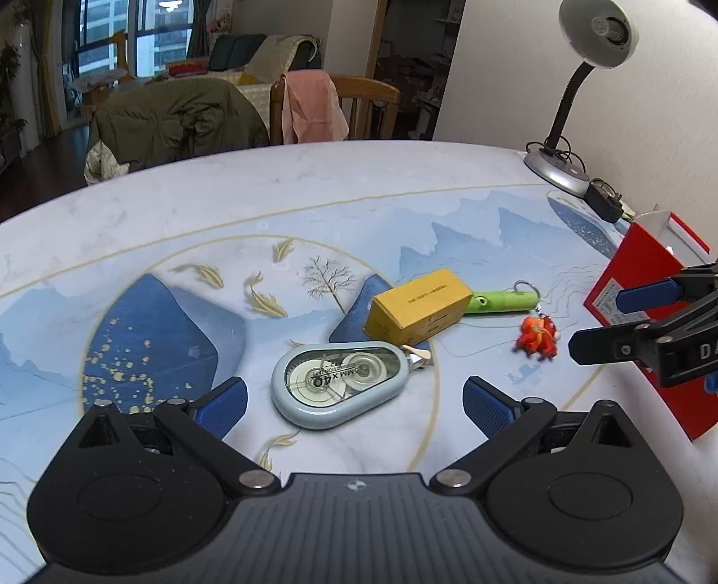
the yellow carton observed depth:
21.4 cm.
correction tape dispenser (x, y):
(339,387)
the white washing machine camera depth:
Not found.
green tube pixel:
(503,302)
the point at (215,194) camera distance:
33.9 cm.
